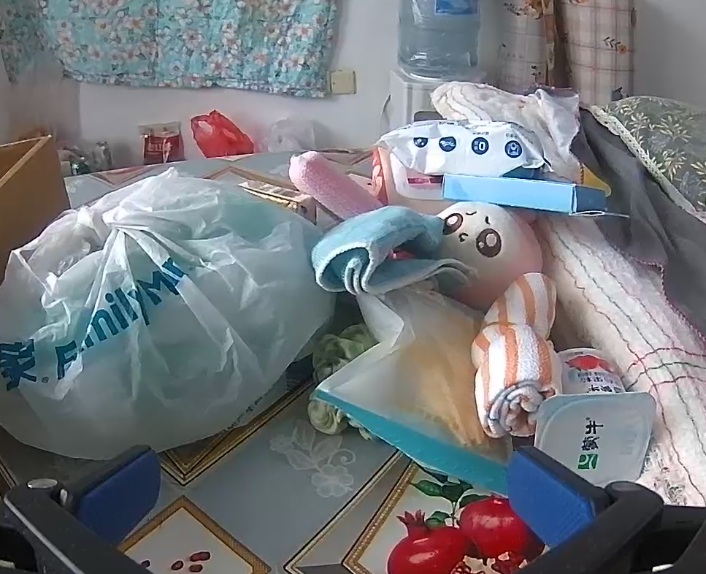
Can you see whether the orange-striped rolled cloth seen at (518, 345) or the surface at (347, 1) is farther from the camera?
surface at (347, 1)
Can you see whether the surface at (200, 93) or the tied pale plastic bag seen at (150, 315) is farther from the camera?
surface at (200, 93)
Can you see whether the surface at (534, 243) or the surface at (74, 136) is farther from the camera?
surface at (74, 136)
